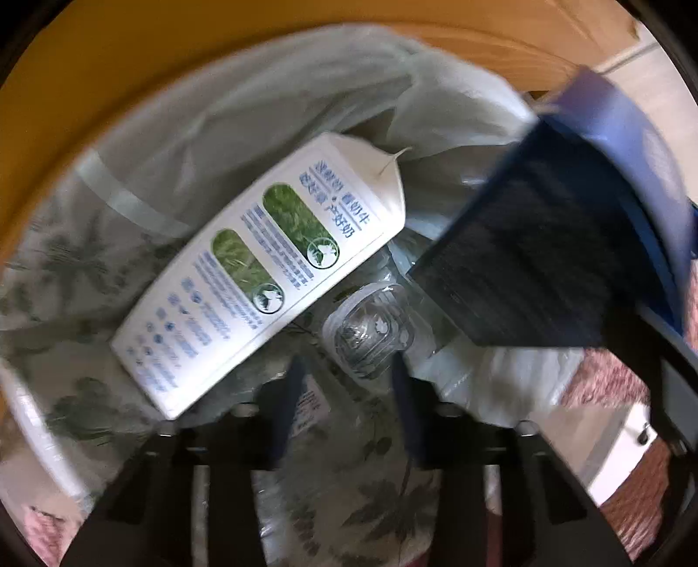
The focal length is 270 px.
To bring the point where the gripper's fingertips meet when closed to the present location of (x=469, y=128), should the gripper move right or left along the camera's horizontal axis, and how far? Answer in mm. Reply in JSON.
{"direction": "right", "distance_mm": 73}

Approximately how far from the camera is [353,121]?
0.134 meters

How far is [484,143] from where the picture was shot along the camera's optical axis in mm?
128

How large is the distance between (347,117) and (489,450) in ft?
0.546

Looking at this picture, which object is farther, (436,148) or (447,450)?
(436,148)

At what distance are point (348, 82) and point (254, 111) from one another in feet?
0.175

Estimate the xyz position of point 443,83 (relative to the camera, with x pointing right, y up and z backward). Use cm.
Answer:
(5.6, 11.7, -11.3)

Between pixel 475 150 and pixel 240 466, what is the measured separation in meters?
0.189

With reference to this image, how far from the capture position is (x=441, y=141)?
0.466 ft

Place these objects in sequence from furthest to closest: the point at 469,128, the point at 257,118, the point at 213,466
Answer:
the point at 469,128, the point at 257,118, the point at 213,466

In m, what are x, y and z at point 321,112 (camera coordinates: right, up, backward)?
(-0.013, 0.093, -0.119)

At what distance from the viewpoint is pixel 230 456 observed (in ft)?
0.196

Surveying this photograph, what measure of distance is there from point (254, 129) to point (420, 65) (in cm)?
9.9

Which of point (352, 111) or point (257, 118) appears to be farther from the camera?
point (352, 111)

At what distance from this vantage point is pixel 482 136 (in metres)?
0.125

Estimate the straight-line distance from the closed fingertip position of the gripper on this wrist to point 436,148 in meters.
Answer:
0.137

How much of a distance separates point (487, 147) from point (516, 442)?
153 millimetres

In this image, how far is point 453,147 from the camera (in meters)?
0.142

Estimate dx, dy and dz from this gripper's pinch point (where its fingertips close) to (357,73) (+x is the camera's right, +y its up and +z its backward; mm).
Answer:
(6, 147, 24)

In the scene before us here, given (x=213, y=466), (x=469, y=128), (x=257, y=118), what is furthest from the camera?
(x=469, y=128)

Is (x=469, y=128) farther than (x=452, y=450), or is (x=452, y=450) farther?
(x=469, y=128)

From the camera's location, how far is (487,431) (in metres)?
0.070

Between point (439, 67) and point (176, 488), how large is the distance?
0.212 meters

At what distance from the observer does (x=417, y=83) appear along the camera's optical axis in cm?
11.9

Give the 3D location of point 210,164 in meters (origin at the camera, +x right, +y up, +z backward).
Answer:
(-0.063, 0.057, -0.103)

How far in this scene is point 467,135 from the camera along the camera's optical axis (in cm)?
13.0
